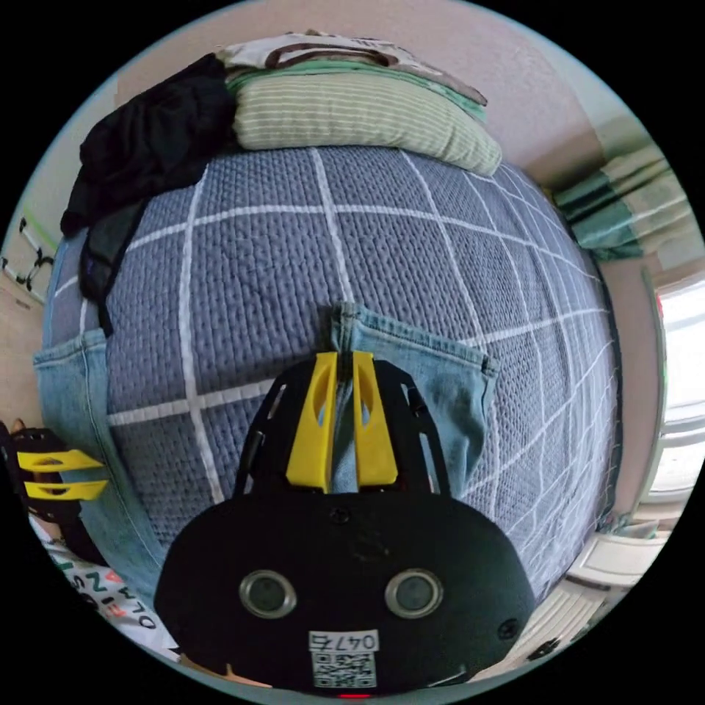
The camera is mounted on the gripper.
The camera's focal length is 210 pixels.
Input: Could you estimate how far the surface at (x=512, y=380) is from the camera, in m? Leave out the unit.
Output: 0.254
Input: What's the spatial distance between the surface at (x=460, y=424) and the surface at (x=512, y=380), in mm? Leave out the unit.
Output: 131
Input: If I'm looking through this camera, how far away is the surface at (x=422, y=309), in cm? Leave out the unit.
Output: 21.7
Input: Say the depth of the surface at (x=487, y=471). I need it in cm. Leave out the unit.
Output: 22.5
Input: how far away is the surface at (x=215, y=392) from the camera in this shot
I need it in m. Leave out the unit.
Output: 0.146
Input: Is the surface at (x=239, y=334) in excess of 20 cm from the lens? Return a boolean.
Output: False
